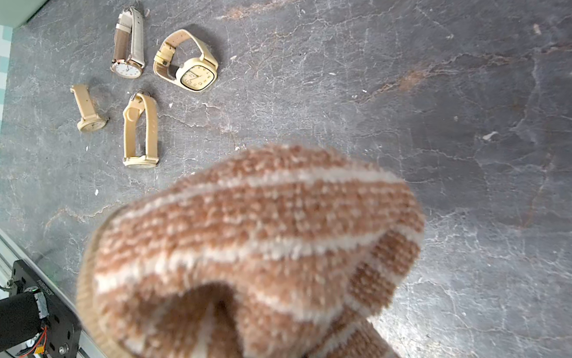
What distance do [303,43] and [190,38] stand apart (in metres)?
0.13

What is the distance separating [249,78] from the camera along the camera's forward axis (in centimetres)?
26.0

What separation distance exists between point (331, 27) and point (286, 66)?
45 millimetres

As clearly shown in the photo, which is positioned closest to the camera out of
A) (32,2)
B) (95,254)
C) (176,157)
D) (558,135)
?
(95,254)

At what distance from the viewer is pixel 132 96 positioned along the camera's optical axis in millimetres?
303

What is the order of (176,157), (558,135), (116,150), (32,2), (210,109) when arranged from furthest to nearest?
(32,2), (116,150), (176,157), (210,109), (558,135)

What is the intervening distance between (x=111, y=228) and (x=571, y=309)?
0.759 feet

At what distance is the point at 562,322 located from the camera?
184mm

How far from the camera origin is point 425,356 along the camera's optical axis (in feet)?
0.70

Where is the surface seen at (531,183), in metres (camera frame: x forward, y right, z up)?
(0.185, 0.139, -0.001)

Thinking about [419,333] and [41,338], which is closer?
[419,333]

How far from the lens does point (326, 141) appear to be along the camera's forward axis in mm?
233

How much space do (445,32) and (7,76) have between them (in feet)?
2.46

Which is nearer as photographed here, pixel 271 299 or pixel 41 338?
pixel 271 299

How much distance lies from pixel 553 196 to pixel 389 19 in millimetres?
139

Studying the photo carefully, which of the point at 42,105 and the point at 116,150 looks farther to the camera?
the point at 42,105

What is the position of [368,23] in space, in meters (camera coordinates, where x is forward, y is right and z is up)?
(0.215, 0.060, 0.108)

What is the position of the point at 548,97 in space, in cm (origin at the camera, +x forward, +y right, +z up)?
(17.9, 14.6, 4.4)

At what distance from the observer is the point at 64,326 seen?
1.283 feet

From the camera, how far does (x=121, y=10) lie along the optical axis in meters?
0.34

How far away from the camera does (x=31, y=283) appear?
0.43m

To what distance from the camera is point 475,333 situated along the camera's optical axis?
0.20 meters

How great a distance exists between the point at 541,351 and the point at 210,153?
26.2cm
